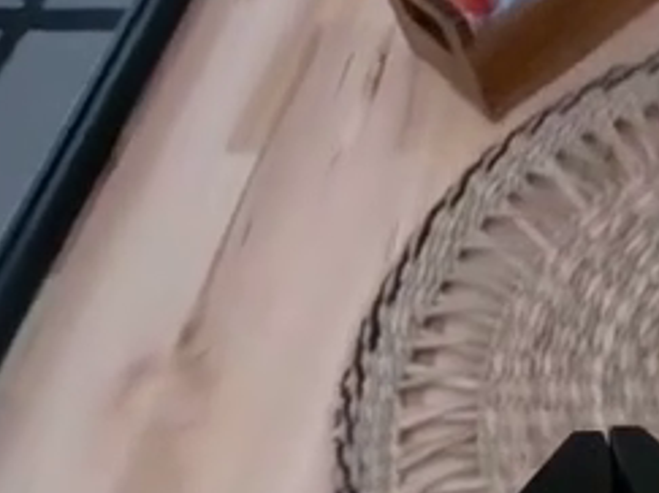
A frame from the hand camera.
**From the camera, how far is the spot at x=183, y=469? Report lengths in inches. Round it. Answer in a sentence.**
From the viewpoint of this photo, the spot at x=183, y=469 is 16 inches away.

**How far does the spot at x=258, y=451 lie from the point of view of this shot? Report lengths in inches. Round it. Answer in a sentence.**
From the viewpoint of this photo, the spot at x=258, y=451 is 15 inches away.

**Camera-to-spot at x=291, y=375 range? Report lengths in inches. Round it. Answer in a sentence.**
The estimated depth of the spot at x=291, y=375 from the camera is 16 inches.

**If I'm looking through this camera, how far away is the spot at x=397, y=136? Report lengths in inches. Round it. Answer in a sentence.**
The spot at x=397, y=136 appears at a camera distance of 18 inches.

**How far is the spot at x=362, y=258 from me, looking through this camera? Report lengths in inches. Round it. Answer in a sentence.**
The image puts the spot at x=362, y=258 at a depth of 17 inches.

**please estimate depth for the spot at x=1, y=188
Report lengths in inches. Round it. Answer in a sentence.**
From the viewpoint of this photo, the spot at x=1, y=188 is 77 inches away.

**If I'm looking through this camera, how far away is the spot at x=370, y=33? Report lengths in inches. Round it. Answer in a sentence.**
From the look of it, the spot at x=370, y=33 is 20 inches from the camera.

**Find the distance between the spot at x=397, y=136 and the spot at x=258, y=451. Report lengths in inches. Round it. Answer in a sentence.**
The spot at x=397, y=136 and the spot at x=258, y=451 are 7 inches apart.

